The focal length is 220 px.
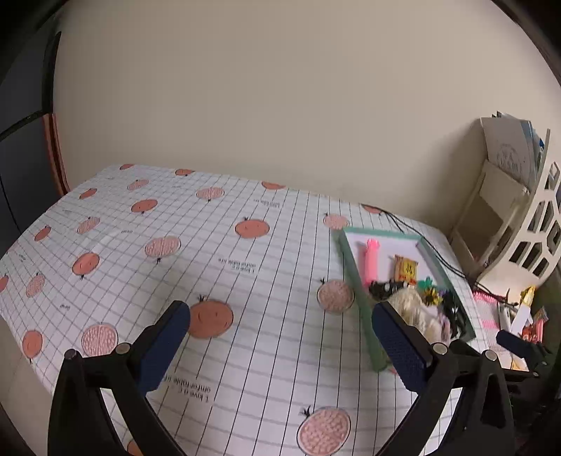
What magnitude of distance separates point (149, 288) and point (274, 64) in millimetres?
607

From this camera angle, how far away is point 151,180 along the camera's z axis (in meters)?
0.566

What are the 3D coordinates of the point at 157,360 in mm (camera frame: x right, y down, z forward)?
(-48, 47, 66)

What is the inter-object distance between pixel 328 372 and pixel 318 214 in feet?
1.205

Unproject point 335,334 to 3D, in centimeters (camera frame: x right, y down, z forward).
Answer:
(8.0, 13.4, 28.0)

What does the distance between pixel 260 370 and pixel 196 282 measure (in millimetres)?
168

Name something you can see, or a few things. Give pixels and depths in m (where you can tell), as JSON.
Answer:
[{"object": "orange snack packet", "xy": [406, 270], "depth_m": 0.353}, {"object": "shallow green-rimmed tray", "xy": [354, 259]}]

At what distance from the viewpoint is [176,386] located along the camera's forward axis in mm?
194

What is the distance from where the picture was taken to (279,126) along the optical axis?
0.549 metres

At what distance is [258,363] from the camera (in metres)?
0.237

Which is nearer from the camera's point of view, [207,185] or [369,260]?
[369,260]

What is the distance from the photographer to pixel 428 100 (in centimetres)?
38.8

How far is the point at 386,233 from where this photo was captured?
0.448 meters

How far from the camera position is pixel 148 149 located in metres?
0.659

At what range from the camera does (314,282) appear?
35.1 centimetres

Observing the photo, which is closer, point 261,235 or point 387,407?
point 387,407

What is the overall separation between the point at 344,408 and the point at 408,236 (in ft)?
1.341

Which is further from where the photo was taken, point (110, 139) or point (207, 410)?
point (110, 139)
